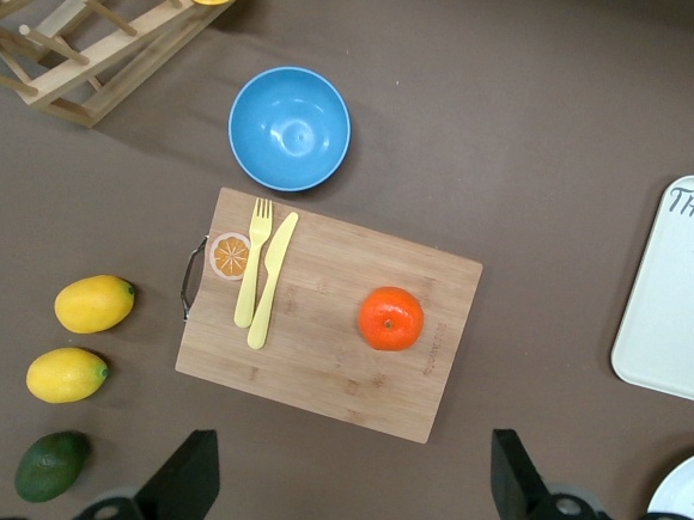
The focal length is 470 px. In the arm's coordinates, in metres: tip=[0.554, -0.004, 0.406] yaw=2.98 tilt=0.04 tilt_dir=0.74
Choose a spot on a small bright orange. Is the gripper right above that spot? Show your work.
Small bright orange: pixel (390, 317)
Where the gripper would land: (386, 275)
Error right in the image ≈ 0.005 m
Error up in the image ≈ -0.039 m
Image right, in the arm's axes = (cos(yaw), sin(yaw)) = (cos(2.98), sin(2.98)) = (-0.987, 0.161)
Image up, in the arm's axes = (-sin(yaw), cos(yaw)) = (-0.161, -0.987)
Move = error right × image right + error up × image up = 0.005 × (-0.987, 0.161) + (-0.039) × (-0.161, -0.987) = (0.001, 0.039) m
Goal = tip + move = (0.554, -0.004) + (0.001, 0.039) = (0.555, 0.035) m
Length of the move = √(0.001² + 0.039²) = 0.039 m
Lined up (within 0.02 m)? 0.039 ≥ 0.02, so no
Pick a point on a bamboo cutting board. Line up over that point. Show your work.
Bamboo cutting board: pixel (347, 368)
Where the gripper would land: (386, 275)
Error right in the image ≈ -0.050 m
Error up in the image ≈ -0.115 m
Image right, in the arm's axes = (cos(yaw), sin(yaw)) = (cos(2.98), sin(2.98)) = (-0.987, 0.161)
Image up, in the arm's axes = (-sin(yaw), cos(yaw)) = (-0.161, -0.987)
Move = error right × image right + error up × image up = -0.050 × (-0.987, 0.161) + (-0.115) × (-0.161, -0.987) = (0.068, 0.105) m
Goal = tip + move = (0.554, -0.004) + (0.068, 0.105) = (0.622, 0.101) m
Length of the move = √(0.068² + 0.105²) = 0.125 m
Lined up before the move (within 0.02 m)? 0.125 ≥ 0.02, so no
